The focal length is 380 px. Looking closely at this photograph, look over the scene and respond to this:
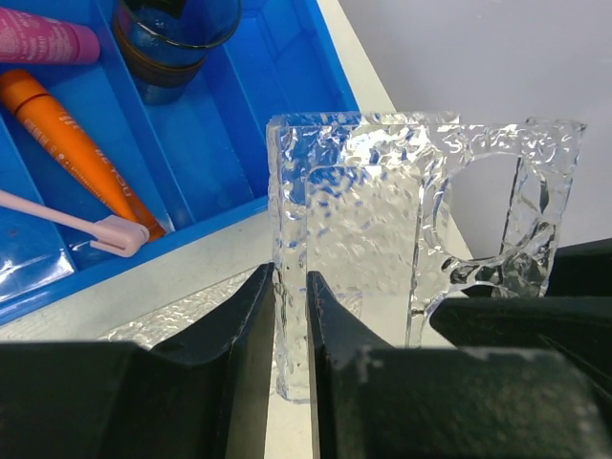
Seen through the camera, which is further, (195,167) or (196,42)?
(195,167)

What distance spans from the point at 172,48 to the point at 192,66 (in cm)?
3.6

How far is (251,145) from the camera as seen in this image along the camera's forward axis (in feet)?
1.093

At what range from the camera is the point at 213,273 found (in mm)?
342

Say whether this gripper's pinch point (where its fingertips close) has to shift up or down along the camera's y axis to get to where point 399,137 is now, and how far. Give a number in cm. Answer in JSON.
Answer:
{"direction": "up", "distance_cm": 4.7}

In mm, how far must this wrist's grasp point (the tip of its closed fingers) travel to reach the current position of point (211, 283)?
208

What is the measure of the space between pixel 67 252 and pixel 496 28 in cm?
45.3

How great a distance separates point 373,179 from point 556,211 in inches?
2.39

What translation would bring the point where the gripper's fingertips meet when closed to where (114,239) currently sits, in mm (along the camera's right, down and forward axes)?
(-107, -14, 71)

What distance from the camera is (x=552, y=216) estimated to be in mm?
122

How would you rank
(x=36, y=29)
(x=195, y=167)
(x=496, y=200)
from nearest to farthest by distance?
(x=36, y=29), (x=195, y=167), (x=496, y=200)

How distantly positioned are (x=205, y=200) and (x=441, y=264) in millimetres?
256

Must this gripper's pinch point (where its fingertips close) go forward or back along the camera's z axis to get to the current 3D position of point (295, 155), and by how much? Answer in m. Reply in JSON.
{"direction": "back", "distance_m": 0.033}

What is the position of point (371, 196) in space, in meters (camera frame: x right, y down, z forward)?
(0.022, -0.012, 0.123)

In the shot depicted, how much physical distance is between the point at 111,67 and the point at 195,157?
0.311 feet

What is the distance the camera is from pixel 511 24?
38.5 cm

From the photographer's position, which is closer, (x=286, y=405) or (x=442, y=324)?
(x=442, y=324)

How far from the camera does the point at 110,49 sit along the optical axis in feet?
0.894

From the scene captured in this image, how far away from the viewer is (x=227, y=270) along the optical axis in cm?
34.9

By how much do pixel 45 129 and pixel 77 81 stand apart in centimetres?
6.2

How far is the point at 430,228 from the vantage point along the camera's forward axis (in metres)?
0.126

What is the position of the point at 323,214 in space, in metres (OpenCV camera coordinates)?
(0.007, -0.006, 0.125)

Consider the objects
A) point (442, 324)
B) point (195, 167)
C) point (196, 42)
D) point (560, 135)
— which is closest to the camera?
point (560, 135)

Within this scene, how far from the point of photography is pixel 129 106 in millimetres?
291

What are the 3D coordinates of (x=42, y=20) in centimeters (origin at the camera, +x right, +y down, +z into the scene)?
(-17.3, -14.1, 24.6)

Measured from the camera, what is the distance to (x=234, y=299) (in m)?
0.106

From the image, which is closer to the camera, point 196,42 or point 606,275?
point 606,275
